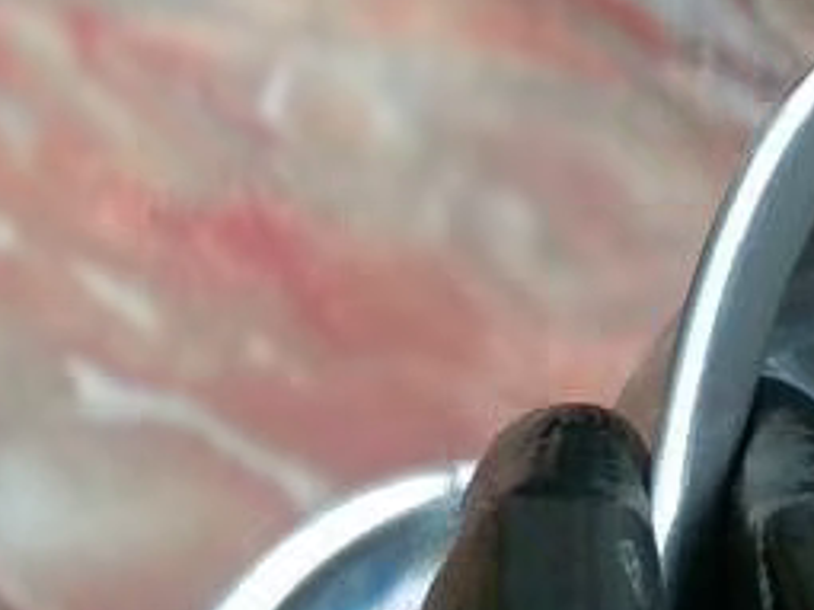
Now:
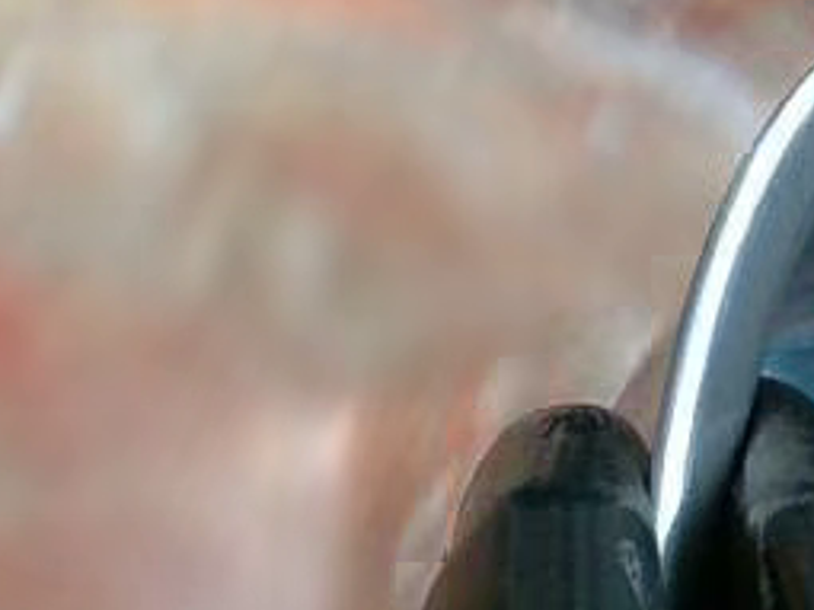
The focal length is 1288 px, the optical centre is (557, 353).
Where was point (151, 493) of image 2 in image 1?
[412, 379]
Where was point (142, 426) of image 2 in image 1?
[400, 331]
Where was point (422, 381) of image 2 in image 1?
[617, 331]
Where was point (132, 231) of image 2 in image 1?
[380, 192]
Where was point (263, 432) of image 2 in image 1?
[494, 349]
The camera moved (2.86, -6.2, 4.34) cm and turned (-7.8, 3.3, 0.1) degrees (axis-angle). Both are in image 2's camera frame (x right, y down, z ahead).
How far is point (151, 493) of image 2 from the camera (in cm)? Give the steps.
Same point in image 1: (412, 379)
Lens distortion: small
Corrected for the turn = (412, 379) rotated by (7.8, -3.3, -0.1) degrees = (335, 203)
Disparity in y = 203 - 493 = -290 px
Pixels from centre = 203 - 353 = -150 px
Depth = (focal length * move down - pixels from centre * move ahead) / disparity = (1288 * (-6.2) - (-150) * 4.34) / (-290) = (-7985.6 - (-651)) / (-290) = -7334.6 / (-290) = 25.3 cm
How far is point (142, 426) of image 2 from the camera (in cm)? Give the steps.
Same point in image 1: (400, 331)
Lens distortion: small
Corrected for the turn = (400, 331) rotated by (7.8, -3.3, -0.1) degrees = (321, 153)
Disparity in y = 153 - 426 = -273 px
Pixels from centre = 153 - 353 = -200 px
Depth = (focal length * move down - pixels from centre * move ahead) / disparity = (1288 * (-6.2) - (-200) * 4.34) / (-273) = (-7985.6 - (-868)) / (-273) = -7117.6 / (-273) = 26.1 cm
